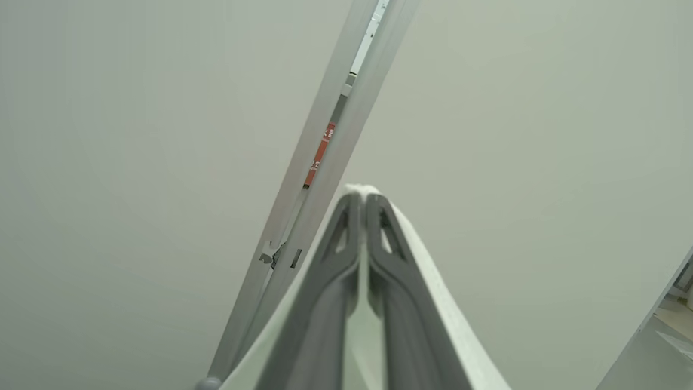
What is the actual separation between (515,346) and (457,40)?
26.68 inches

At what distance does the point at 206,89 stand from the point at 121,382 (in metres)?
0.480

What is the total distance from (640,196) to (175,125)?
90.3 cm

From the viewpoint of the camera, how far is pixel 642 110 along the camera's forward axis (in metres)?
0.680

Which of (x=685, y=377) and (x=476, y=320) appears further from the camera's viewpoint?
(x=685, y=377)

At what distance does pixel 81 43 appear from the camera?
408 mm

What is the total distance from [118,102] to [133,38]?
7.9 centimetres

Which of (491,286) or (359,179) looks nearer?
(359,179)

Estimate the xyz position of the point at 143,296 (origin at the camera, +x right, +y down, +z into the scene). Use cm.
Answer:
(-29.5, 14.9, 53.9)

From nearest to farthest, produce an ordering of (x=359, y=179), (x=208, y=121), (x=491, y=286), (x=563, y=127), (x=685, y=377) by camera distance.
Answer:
(x=208, y=121), (x=359, y=179), (x=563, y=127), (x=491, y=286), (x=685, y=377)

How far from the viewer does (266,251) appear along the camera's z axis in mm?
569

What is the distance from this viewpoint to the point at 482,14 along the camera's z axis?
526mm

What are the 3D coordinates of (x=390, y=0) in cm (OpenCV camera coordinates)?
(5.9, -26.2, 48.6)

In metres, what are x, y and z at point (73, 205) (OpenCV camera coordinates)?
(-0.349, 0.014, 0.468)

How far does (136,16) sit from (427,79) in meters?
0.383

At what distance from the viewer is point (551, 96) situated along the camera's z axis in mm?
611

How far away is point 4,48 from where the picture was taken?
0.389m

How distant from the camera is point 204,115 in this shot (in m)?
0.473

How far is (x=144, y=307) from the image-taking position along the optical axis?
546 millimetres

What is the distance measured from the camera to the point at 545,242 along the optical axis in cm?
73.4

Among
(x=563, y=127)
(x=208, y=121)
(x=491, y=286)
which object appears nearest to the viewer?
(x=208, y=121)

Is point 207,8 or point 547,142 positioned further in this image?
point 547,142

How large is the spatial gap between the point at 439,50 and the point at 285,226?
1.136 ft
